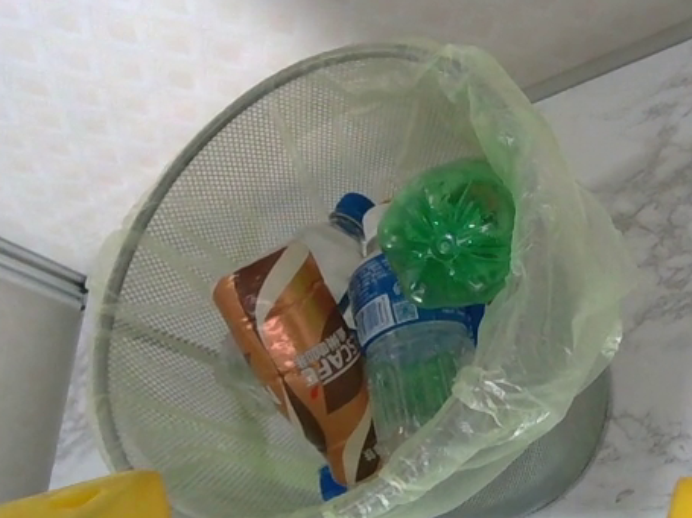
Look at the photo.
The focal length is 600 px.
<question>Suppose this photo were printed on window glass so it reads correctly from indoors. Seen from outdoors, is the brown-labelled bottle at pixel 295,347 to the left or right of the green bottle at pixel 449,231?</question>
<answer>right</answer>
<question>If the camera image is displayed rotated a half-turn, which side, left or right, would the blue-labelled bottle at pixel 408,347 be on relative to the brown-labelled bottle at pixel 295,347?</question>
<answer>left</answer>
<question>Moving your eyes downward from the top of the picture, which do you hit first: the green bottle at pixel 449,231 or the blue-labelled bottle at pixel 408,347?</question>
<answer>the green bottle</answer>
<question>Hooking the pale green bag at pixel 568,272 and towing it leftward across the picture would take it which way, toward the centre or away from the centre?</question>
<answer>toward the centre</answer>
